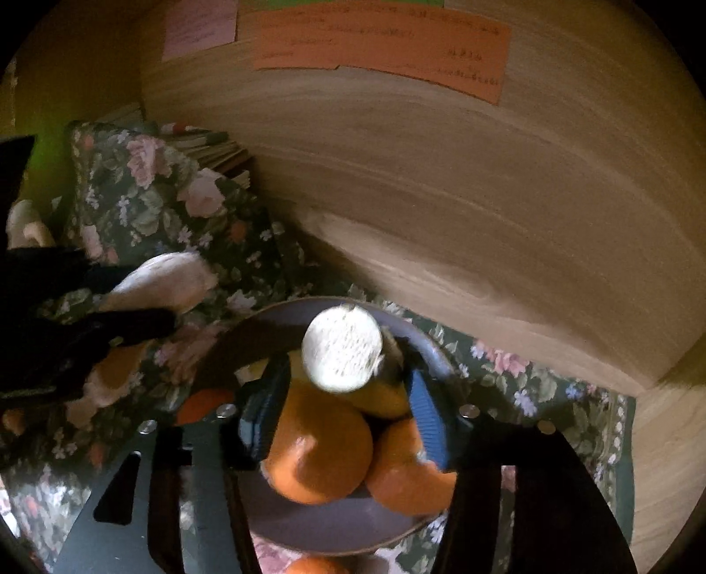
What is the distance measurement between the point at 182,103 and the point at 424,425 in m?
0.399

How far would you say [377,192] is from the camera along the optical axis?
21.2 centimetres

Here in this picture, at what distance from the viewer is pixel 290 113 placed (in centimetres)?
19.8

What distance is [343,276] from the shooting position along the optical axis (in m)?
0.269

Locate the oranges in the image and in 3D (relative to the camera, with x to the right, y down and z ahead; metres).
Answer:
[321,446], at (-0.010, 0.068, 0.107)

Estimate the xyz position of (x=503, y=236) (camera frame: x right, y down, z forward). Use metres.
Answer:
(0.120, -0.042, 0.180)

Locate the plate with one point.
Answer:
(326, 530)

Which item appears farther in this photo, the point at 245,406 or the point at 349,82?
the point at 349,82

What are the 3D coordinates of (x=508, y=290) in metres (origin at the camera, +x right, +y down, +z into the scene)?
(0.139, -0.002, 0.202)

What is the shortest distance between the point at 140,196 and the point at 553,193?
1.057 ft

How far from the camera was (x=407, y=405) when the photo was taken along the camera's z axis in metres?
0.141

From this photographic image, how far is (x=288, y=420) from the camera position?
4.54 inches

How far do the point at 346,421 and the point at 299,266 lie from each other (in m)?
0.152

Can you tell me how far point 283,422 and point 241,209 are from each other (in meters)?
0.171

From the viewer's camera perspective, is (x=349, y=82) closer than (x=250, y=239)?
Yes

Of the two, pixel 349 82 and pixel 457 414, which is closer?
pixel 457 414

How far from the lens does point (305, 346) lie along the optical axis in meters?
0.102

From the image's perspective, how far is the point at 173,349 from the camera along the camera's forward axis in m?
0.196

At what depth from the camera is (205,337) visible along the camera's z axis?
0.206m
